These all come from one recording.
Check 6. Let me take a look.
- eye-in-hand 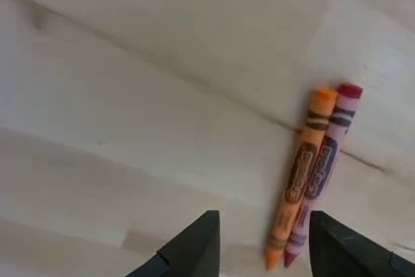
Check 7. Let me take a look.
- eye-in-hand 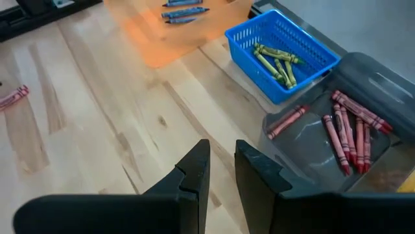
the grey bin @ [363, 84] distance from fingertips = 11.7 inches.
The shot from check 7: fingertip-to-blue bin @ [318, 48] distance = 12.1 inches.
